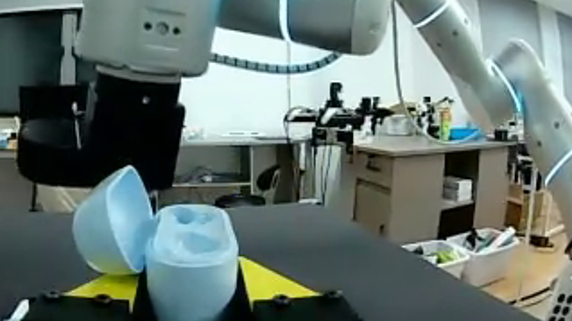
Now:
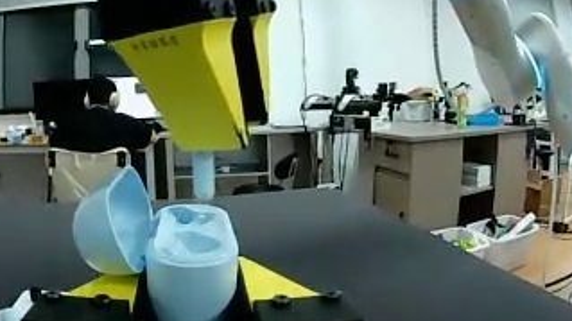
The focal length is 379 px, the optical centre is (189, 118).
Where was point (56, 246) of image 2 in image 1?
[53, 252]
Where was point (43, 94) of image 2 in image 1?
[30, 98]
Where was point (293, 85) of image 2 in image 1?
[277, 97]
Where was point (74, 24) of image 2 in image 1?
[62, 29]
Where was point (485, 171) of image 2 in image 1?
[465, 185]
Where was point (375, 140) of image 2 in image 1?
[357, 154]
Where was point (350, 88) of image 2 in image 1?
[334, 102]
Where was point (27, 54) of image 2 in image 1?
[14, 58]
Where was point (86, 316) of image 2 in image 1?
on the gripper
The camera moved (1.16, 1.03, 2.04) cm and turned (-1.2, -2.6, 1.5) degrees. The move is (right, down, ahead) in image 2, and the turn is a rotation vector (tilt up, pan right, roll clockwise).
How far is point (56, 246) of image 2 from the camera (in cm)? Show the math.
Match in image 1: (53, 252)
Lens distortion: too large to triangulate
Depth ≈ 46.0 cm
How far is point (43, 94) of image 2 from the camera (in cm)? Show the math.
Match in image 1: (30, 98)
Lens distortion: too large to triangulate
Depth ≈ 242.7 cm
